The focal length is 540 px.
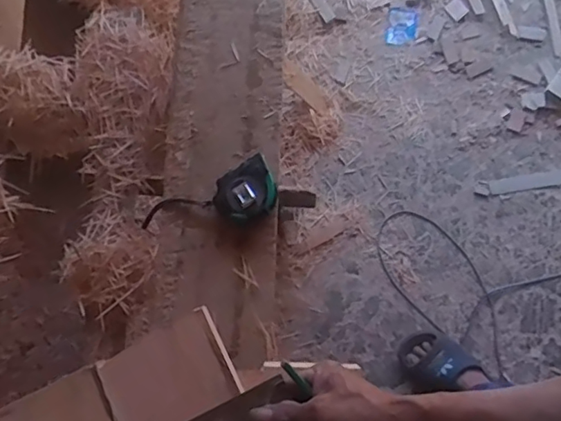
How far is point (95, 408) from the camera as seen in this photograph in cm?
50.1

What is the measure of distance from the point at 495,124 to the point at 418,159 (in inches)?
8.37

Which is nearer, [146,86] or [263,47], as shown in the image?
[263,47]

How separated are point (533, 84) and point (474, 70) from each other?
0.15m

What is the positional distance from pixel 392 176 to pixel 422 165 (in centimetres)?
8.0

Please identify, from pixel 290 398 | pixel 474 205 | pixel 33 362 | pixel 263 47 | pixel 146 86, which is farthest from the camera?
pixel 474 205

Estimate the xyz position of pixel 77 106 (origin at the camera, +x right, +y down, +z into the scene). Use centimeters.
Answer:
(-29.0, -14.9, 76.7)

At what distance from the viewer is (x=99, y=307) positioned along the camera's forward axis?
694 millimetres

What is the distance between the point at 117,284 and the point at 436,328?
83.7cm

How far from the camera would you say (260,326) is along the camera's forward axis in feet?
2.02

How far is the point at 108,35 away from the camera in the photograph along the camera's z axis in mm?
761

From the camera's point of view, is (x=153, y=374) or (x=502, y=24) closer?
(x=153, y=374)

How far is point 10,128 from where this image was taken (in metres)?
0.74

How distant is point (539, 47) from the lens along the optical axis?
4.459 feet

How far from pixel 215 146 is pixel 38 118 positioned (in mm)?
284

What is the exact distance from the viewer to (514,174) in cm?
133.4

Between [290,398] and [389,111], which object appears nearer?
[290,398]

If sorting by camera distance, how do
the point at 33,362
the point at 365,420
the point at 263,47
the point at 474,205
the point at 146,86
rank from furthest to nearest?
the point at 474,205
the point at 33,362
the point at 146,86
the point at 263,47
the point at 365,420

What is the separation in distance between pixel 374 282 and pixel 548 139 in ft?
1.85

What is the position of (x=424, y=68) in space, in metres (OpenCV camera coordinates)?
(0.370, -0.364, 1.376)

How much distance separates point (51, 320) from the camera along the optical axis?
124.8cm

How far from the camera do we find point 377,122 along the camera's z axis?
136.0 centimetres

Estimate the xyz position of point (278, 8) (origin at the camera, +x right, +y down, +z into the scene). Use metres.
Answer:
(-0.003, -0.256, 0.678)
